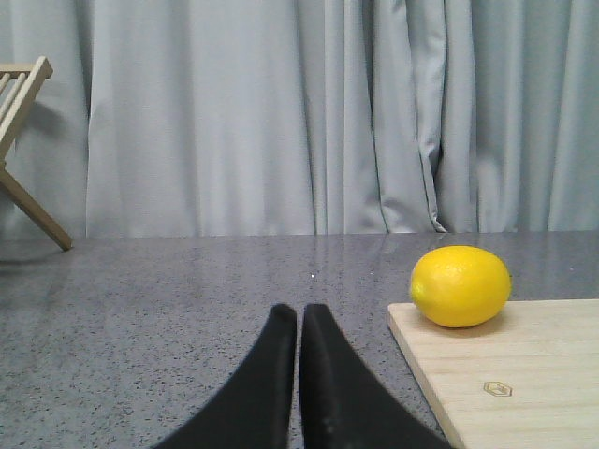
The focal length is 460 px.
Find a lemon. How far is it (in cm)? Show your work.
Pixel: (460, 284)
Edges: (410, 286), (510, 286)
Apparent size = 510 - 410 = 100 px
Real size: about 7.7 cm
Depth = focal length * real size / apparent size = 460 * 7.7 / 100 = 35.4 cm
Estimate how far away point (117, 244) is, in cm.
70.9
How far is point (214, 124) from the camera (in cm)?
73.5
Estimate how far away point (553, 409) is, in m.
0.272
